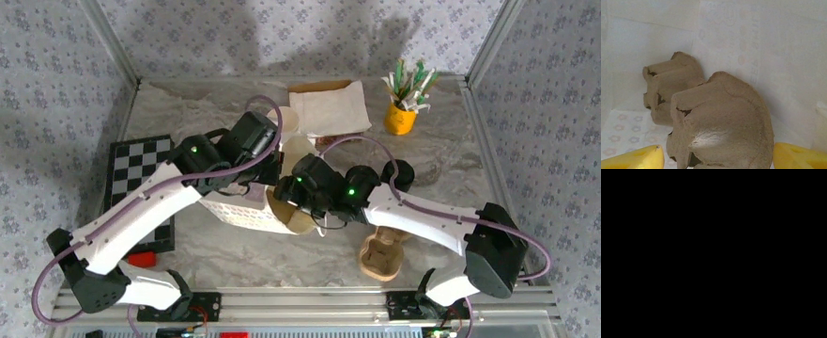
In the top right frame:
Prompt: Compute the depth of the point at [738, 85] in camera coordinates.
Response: It's roughly 7.1 centimeters from the lens.

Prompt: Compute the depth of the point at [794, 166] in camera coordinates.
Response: It's roughly 6.8 centimeters from the lens.

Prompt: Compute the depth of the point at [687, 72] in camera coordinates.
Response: It's roughly 9.2 centimeters from the lens.

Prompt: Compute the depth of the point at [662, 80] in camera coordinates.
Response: It's roughly 8.7 centimeters from the lens.

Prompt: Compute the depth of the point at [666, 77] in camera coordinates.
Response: It's roughly 8.8 centimeters from the lens.

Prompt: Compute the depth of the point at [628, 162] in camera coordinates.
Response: It's roughly 7.0 centimeters from the lens.

